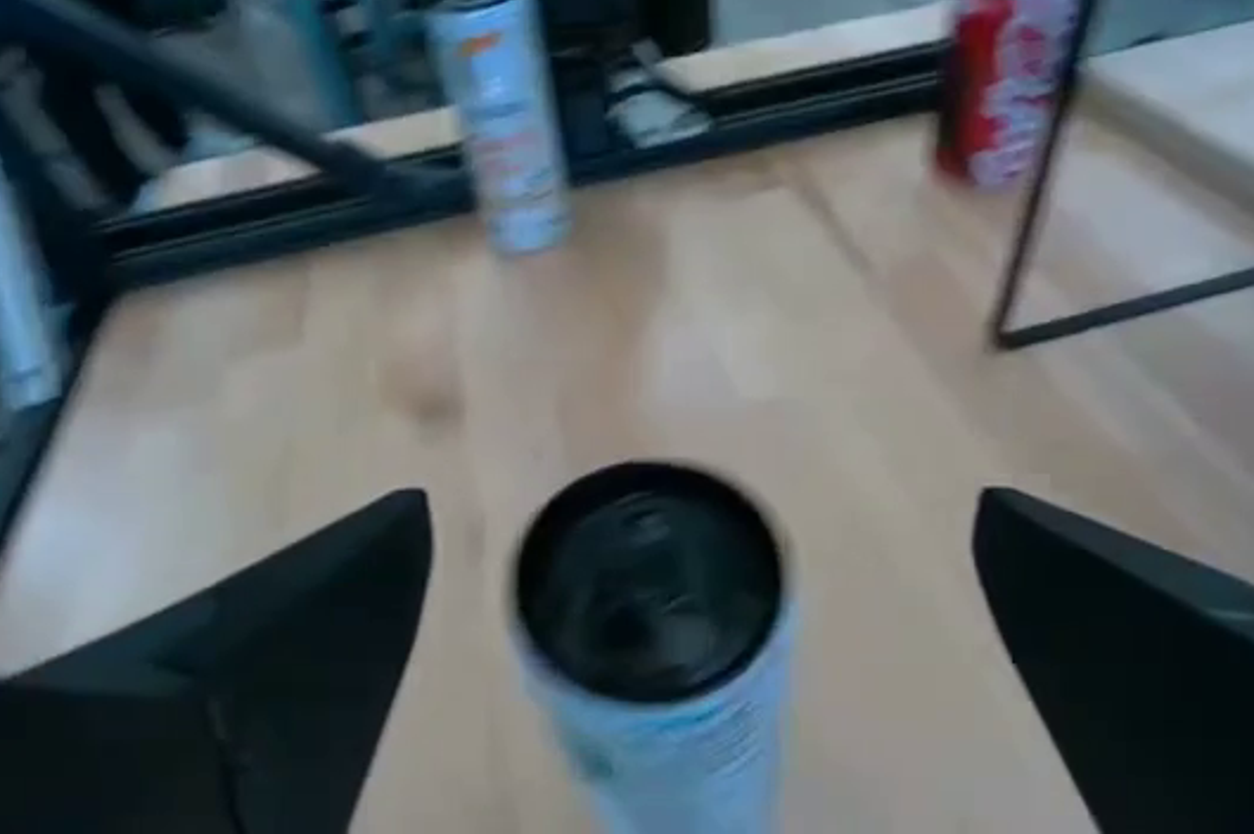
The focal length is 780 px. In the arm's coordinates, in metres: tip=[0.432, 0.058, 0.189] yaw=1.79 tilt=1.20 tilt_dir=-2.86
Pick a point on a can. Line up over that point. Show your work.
Can: at (650, 591)
Spot straight below the gripper: (730, 702)
Error right in the picture: about -0.013 m
Error up in the picture: about 0.022 m
Picture right, in the arm's axes = (cos(yaw), sin(yaw)) = (cos(1.79), sin(1.79)) = (-0.217, 0.976)
Picture up, in the arm's axes = (-sin(yaw), cos(yaw)) = (-0.976, -0.217)
Move = error right * picture right + error up * picture up = -0.013 * (-0.217, 0.976) + 0.022 * (-0.976, -0.217) = (-0.019, -0.017) m
Goal = tip + move = (0.432, 0.058) + (-0.019, -0.017) = (0.413, 0.041) m
Distance to move = sqrt((-0.019)^2 + (-0.017)^2) = 0.025 m
Lined up to begin with (within 0.02 m)? 0.025 >= 0.02, so no
